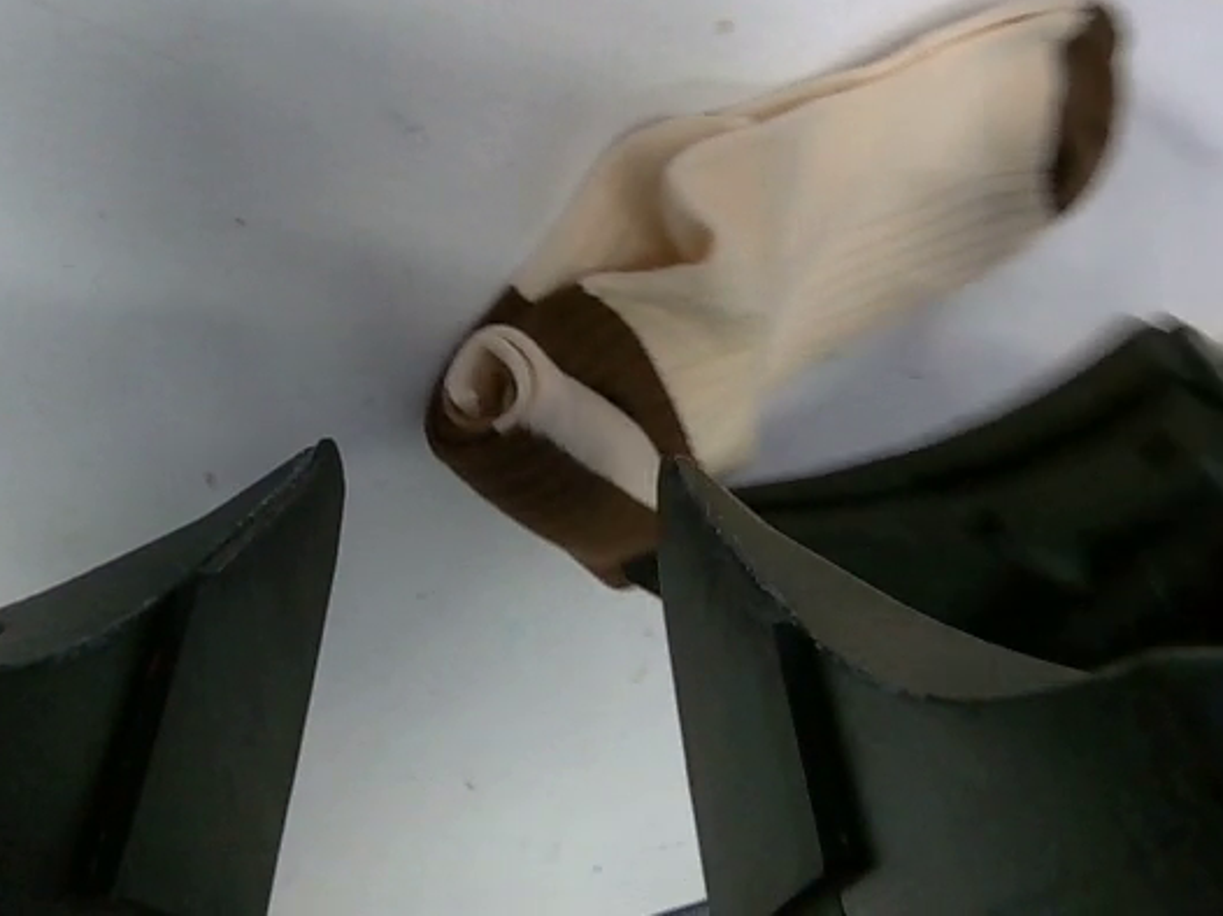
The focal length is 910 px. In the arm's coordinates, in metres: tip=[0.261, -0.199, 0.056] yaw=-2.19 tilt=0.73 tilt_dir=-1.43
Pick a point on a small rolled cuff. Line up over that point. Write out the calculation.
Small rolled cuff: pixel (498, 382)
Going straight down, the gripper lands at: (384, 376)
Error right in the image ≈ 0.017 m
Error up in the image ≈ 0.001 m
Image right, in the arm's axes = (cos(yaw), sin(yaw)) = (cos(-2.19), sin(-2.19)) = (-0.580, -0.814)
Image up, in the arm's axes = (-sin(yaw), cos(yaw)) = (0.814, -0.580)
Move = error right · image right + error up · image up = 0.017 · (-0.580, -0.814) + 0.001 · (0.814, -0.580) = (-0.009, -0.014) m
Target = tip + move = (0.261, -0.199) + (-0.009, -0.014) = (0.252, -0.213) m
Length of the move = √((-0.009)² + (-0.014)²) = 0.017 m
Lined up to begin with (within 0.02 m)? 0.017 < 0.02, so yes
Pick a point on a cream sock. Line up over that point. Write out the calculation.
Cream sock: pixel (791, 242)
Going straight down, the gripper lands at: (384, 376)
Error right in the image ≈ 0.097 m
Error up in the image ≈ 0.017 m
Image right, in the arm's axes = (cos(yaw), sin(yaw)) = (cos(-2.19), sin(-2.19)) = (-0.580, -0.814)
Image up, in the arm's axes = (-sin(yaw), cos(yaw)) = (0.814, -0.580)
Move = error right · image right + error up · image up = 0.097 · (-0.580, -0.814) + 0.017 · (0.814, -0.580) = (-0.042, -0.089) m
Target = tip + move = (0.261, -0.199) + (-0.042, -0.089) = (0.219, -0.288) m
Length of the move = √((-0.042)² + (-0.089)²) = 0.098 m
Lined up to begin with (within 0.02 m)? 0.098 ≥ 0.02, so no
